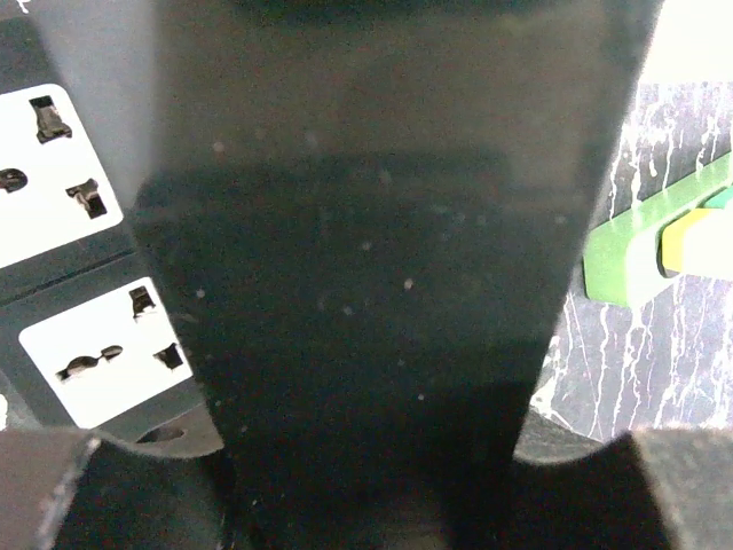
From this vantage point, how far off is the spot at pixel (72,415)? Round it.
approx. 13 cm

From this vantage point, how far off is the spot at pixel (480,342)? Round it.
approx. 6 cm

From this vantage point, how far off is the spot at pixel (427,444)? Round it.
approx. 7 cm

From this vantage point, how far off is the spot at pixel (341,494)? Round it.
approx. 8 cm

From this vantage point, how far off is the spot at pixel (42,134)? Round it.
approx. 11 cm

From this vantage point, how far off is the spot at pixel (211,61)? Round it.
approx. 4 cm

